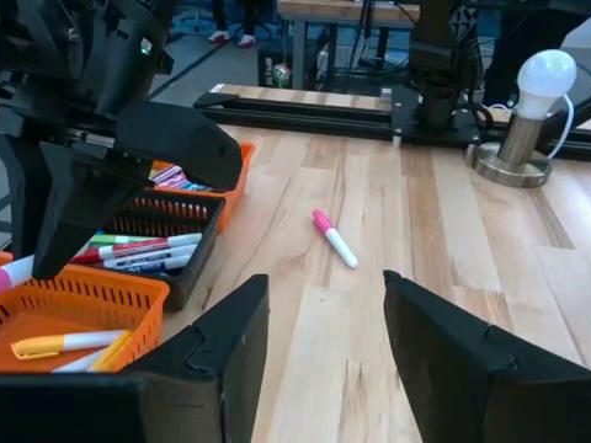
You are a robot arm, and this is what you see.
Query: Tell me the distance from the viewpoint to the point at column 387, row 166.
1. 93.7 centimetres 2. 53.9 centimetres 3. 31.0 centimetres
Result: 2.
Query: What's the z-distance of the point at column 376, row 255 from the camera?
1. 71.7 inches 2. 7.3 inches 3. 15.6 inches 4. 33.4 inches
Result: 3.
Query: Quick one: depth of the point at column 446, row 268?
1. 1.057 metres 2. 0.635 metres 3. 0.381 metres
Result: 3.
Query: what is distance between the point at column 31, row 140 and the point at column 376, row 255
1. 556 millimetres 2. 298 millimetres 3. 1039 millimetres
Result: 2.
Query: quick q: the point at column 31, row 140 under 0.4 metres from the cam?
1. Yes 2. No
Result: 1.
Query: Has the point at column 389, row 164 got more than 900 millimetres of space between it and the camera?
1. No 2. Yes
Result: 1.
